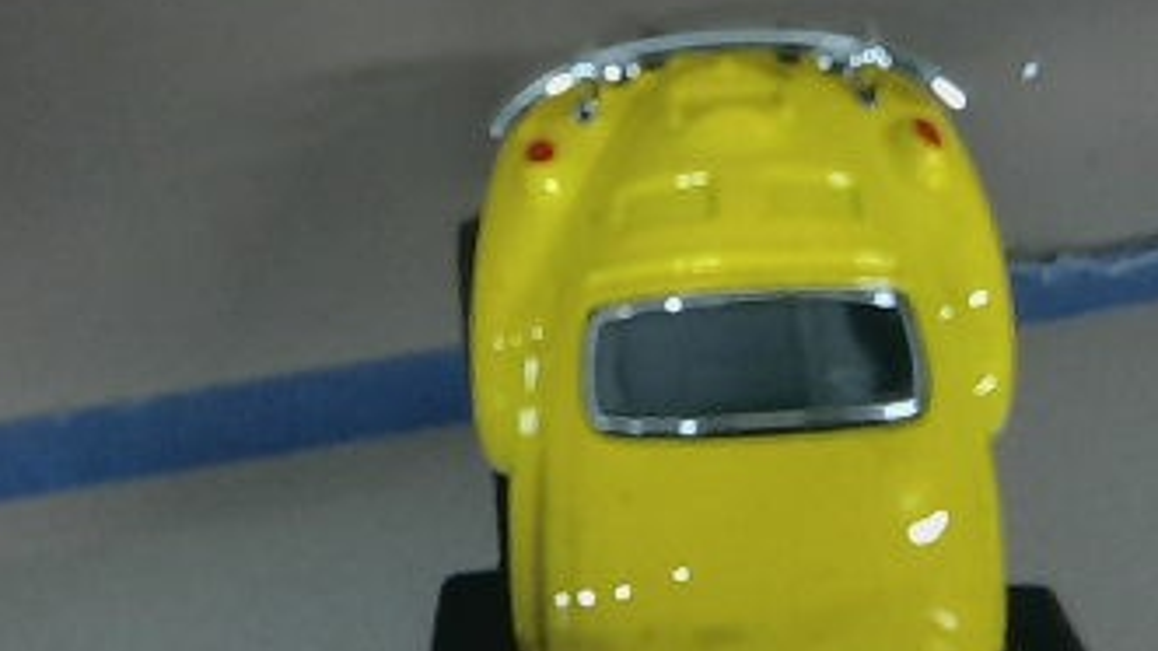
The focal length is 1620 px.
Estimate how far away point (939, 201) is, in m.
0.141
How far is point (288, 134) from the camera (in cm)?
17.0
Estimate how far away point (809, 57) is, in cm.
15.1
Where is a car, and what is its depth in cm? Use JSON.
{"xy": [743, 302], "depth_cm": 13.3}
